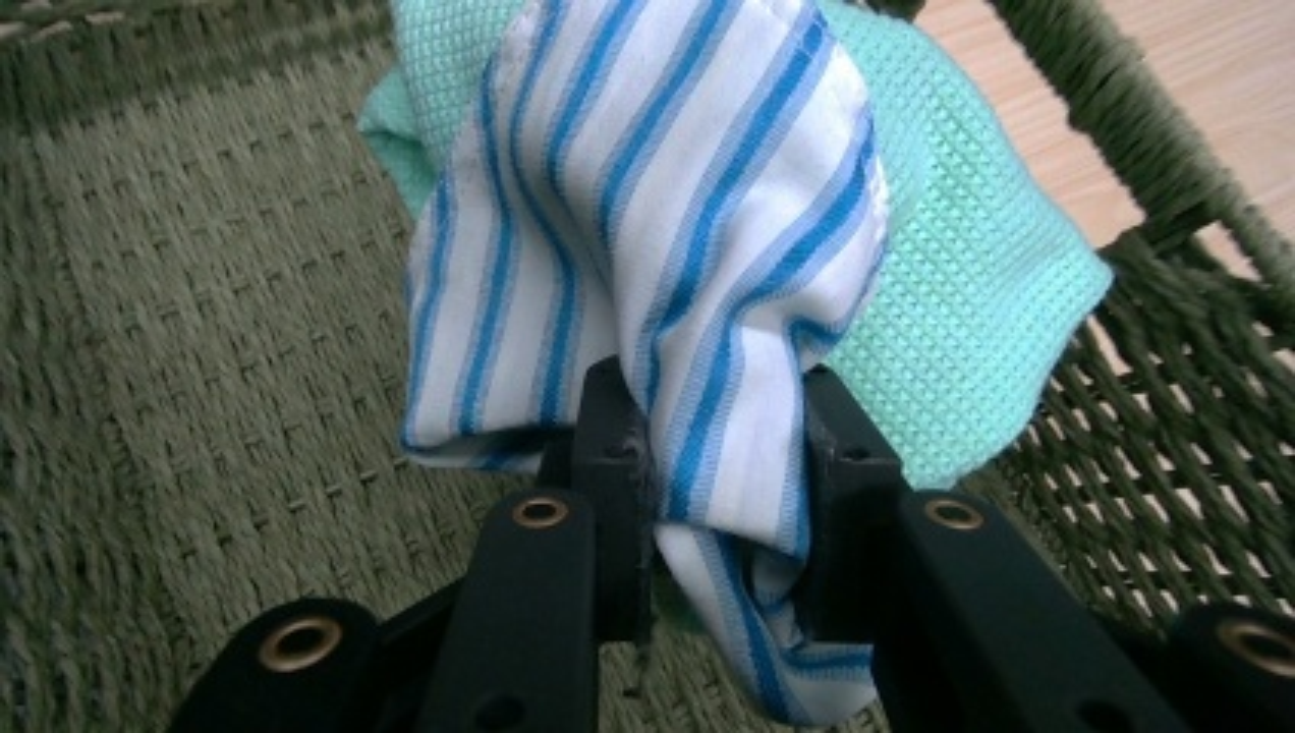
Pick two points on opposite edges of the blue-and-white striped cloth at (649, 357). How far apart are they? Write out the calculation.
Real size: about 6.1 cm
Edges: (415, 351), (818, 362)
Size in pixels = sqrt((818 - 415)^2 + (362 - 351)^2) = 403 px
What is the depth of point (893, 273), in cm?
10.1
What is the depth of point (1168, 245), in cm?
14.5
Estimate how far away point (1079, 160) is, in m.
0.280
